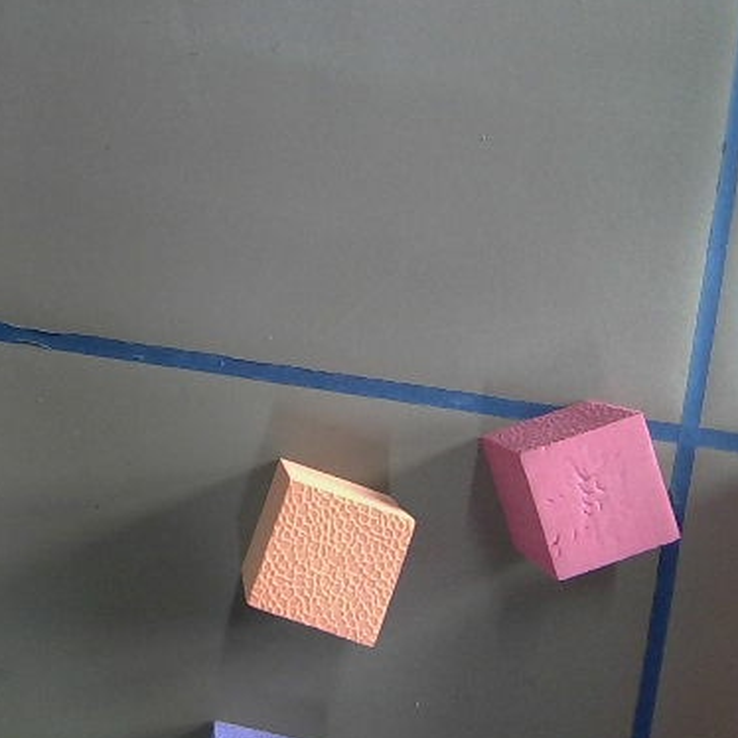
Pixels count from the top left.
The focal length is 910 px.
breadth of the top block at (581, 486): 0.07 meters
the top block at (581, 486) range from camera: 0.41 meters
